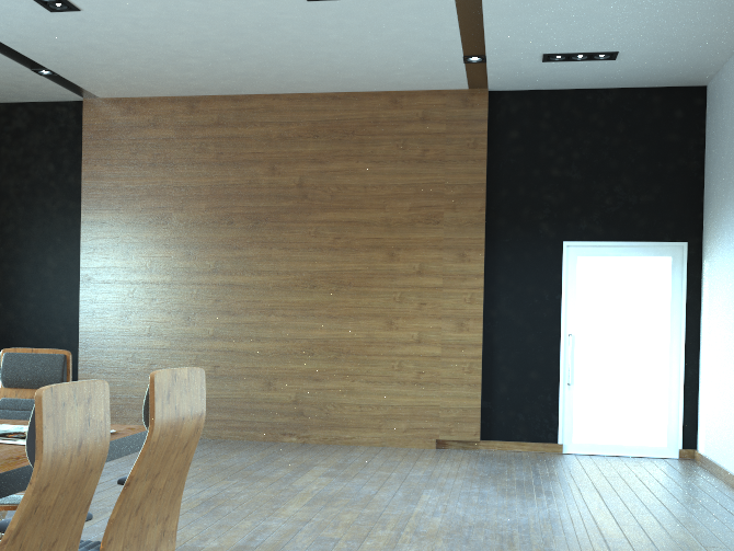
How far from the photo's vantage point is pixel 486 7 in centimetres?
758

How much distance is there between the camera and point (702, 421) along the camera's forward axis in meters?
9.55

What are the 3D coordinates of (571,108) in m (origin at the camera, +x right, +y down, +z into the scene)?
(2.07, -1.68, 10.11)

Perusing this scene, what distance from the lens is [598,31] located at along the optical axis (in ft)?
26.8

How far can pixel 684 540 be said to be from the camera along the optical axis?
5.96 m

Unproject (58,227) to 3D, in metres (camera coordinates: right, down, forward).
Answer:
(-3.47, -0.54, 10.83)

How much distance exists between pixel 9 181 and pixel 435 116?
4.86m

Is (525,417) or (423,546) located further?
(525,417)

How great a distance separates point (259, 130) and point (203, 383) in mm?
7276

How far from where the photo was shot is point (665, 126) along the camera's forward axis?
9970 millimetres

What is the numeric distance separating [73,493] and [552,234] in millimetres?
8068

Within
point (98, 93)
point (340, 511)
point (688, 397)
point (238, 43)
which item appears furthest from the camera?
point (98, 93)

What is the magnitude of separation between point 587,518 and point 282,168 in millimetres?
5315

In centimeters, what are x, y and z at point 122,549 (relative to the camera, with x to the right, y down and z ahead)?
(-82, 91, 315)

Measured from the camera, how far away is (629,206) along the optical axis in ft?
32.7

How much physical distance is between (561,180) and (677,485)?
11.2 ft

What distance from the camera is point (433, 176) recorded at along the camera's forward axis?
33.4ft

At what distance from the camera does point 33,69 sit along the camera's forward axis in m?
9.55

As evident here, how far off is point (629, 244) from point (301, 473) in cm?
416

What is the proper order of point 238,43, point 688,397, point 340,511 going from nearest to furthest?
1. point 340,511
2. point 238,43
3. point 688,397

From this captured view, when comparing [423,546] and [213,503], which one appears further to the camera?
[213,503]

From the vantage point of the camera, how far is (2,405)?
490 centimetres
